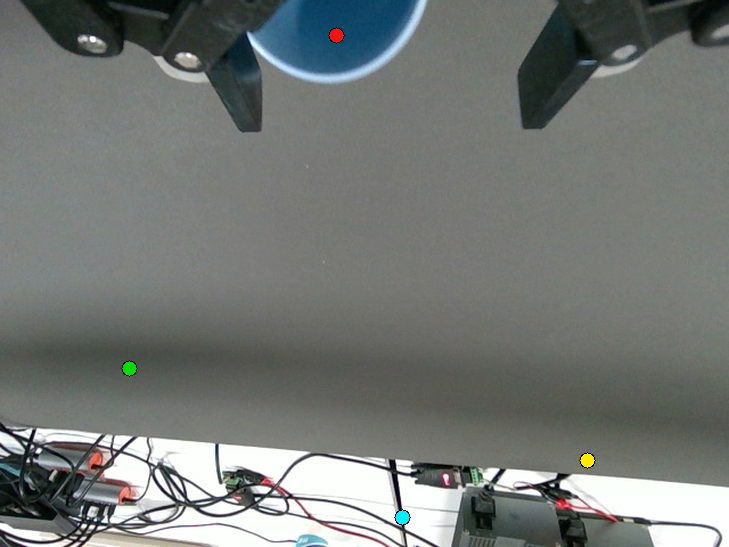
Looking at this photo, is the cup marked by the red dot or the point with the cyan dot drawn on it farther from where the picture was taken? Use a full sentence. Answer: Ranking the cup marked by the red dot and the point with the cyan dot drawn on it by depth, the farther comes out as the point with the cyan dot drawn on it.
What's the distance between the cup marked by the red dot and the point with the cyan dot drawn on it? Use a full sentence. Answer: In the real scene, the cup marked by the red dot and the point with the cyan dot drawn on it are separated by 0.685 m, point to point.
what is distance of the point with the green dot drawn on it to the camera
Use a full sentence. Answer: From the lens, the point with the green dot drawn on it is about 0.518 m away.
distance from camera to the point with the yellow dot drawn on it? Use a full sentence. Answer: The depth of the point with the yellow dot drawn on it is 0.492 m.
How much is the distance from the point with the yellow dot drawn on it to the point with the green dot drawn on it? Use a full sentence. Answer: From the point with the yellow dot drawn on it to the point with the green dot drawn on it it is 0.538 m.
